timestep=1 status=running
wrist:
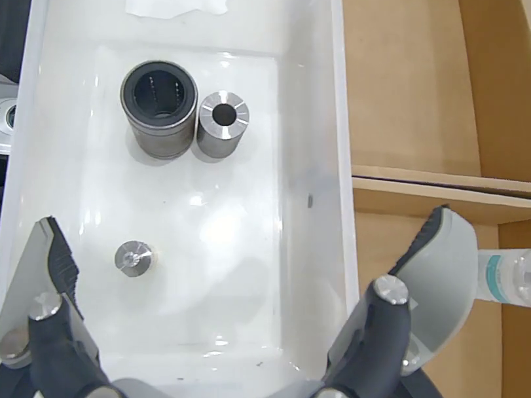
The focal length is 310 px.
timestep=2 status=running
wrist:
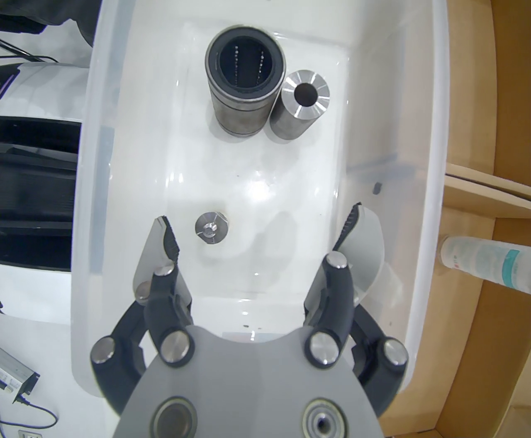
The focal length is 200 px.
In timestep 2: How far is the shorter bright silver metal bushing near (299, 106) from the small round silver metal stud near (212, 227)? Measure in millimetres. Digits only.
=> 111
